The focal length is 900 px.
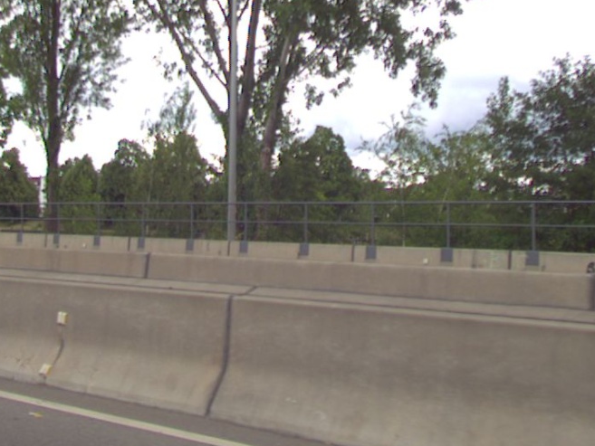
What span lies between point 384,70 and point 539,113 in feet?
15.0

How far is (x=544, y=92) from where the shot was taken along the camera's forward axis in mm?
26070

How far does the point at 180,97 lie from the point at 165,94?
1.31 m

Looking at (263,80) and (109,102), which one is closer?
(263,80)

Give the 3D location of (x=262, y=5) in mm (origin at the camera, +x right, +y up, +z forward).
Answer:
(-1061, 6271, 26548)

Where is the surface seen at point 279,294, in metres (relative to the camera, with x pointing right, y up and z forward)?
(-0.13, -0.46, 6.01)

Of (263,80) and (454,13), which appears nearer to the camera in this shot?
(454,13)

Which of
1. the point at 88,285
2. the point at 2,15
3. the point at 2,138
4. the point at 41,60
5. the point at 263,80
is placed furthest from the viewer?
the point at 2,138

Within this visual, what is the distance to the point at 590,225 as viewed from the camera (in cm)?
2451

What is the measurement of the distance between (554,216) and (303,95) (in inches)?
364

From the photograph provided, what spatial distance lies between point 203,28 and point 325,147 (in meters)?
7.10

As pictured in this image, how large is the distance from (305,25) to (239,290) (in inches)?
829

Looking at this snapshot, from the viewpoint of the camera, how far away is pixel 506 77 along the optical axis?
2870 cm

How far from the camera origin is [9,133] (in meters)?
41.7

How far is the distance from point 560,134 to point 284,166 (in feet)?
30.3

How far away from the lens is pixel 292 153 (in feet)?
108

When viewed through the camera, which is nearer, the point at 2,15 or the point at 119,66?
the point at 119,66

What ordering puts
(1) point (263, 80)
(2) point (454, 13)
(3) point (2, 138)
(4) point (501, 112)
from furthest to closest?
(3) point (2, 138) → (4) point (501, 112) → (1) point (263, 80) → (2) point (454, 13)

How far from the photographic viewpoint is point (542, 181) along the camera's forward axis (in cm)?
2552

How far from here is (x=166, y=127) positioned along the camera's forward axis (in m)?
36.0

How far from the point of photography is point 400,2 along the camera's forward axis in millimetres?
24514

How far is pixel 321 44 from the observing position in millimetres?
28399

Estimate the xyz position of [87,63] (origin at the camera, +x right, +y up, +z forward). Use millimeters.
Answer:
(-7767, 5703, 32554)
